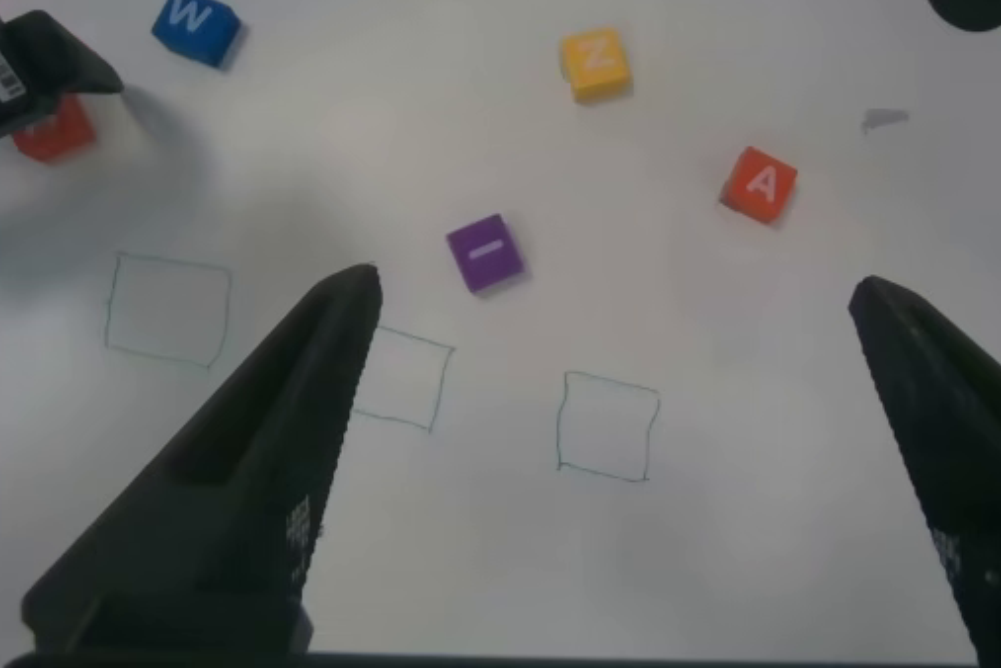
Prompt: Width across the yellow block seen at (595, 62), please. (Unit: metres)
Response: 0.036 m.

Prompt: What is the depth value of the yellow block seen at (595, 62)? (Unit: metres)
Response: 0.337 m.

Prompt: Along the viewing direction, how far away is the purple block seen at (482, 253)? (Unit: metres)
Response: 0.320 m.

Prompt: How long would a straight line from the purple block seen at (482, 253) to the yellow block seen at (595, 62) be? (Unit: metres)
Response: 0.119 m.

